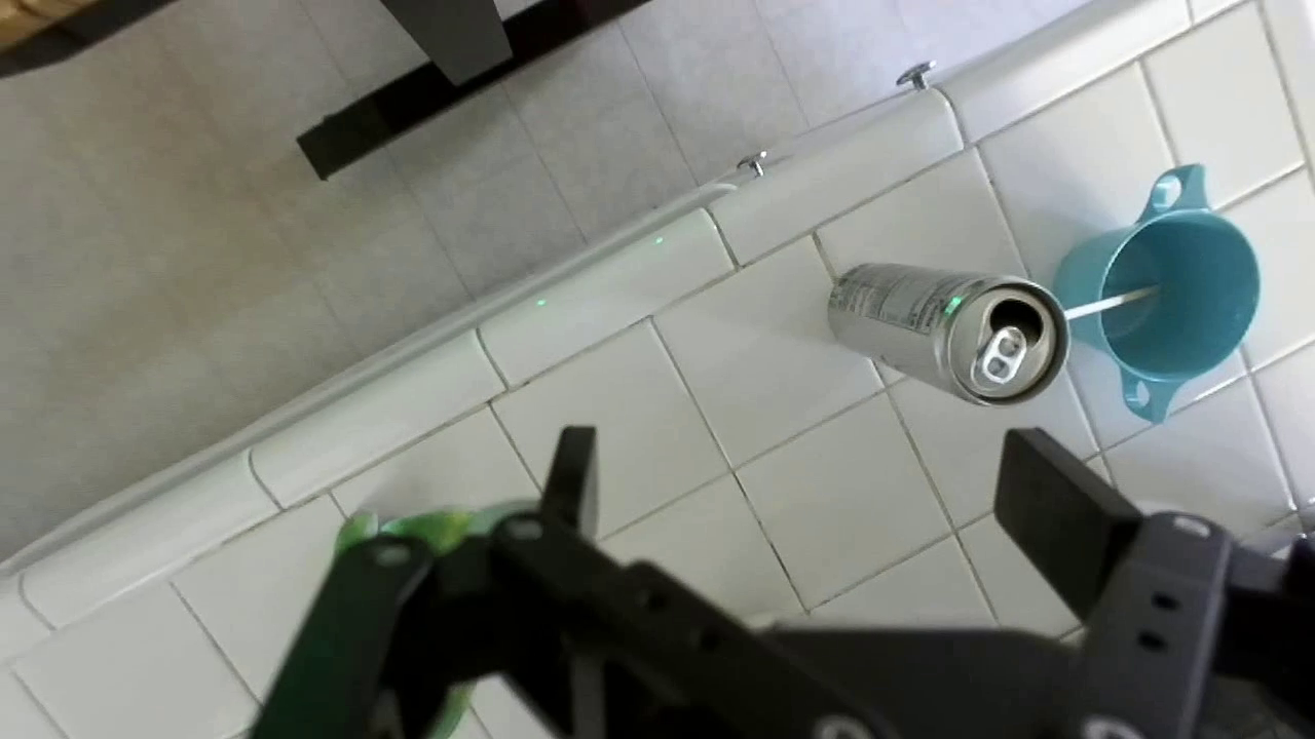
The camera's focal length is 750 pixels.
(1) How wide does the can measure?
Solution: 6 cm.
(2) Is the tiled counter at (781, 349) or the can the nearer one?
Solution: The can.
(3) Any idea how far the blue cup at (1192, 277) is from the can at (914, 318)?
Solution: 22 cm.
